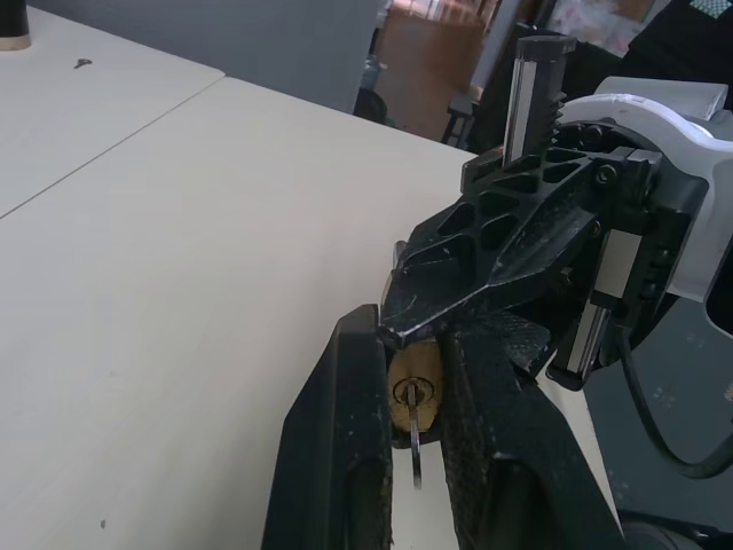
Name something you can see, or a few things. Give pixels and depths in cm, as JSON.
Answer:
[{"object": "brass padlock", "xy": [415, 371], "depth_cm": 8.0}]

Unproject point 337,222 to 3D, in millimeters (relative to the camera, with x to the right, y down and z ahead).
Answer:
(-23, -46, 378)

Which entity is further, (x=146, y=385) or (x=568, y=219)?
(x=146, y=385)

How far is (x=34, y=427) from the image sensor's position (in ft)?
0.616

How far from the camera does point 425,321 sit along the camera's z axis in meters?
0.079

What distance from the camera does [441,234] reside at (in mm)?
95

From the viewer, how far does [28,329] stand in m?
0.223

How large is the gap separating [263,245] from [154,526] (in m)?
0.196

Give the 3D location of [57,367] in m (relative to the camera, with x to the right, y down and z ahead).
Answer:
(-0.145, 0.042, 0.211)

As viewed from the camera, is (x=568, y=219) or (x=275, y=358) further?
(x=275, y=358)

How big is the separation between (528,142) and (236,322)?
19.7cm

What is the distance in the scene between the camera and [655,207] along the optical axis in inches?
4.23

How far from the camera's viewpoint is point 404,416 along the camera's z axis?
0.082 m

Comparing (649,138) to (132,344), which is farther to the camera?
(132,344)

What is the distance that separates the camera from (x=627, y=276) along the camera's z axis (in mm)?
115

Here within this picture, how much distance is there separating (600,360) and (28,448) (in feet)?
0.713

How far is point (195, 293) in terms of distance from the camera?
27.1 centimetres

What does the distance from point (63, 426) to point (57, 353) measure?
1.67 inches
